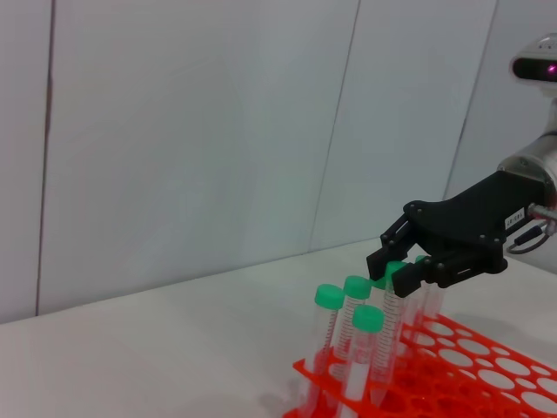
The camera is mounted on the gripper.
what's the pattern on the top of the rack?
It has rows of round holes.
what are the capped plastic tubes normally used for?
Holding lab samples or liquids
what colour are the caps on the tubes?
The caps are green.
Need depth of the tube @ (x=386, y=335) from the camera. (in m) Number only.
0.391
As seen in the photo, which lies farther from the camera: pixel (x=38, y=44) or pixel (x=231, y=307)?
pixel (x=231, y=307)
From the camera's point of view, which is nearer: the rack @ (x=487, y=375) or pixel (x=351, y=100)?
rack @ (x=487, y=375)
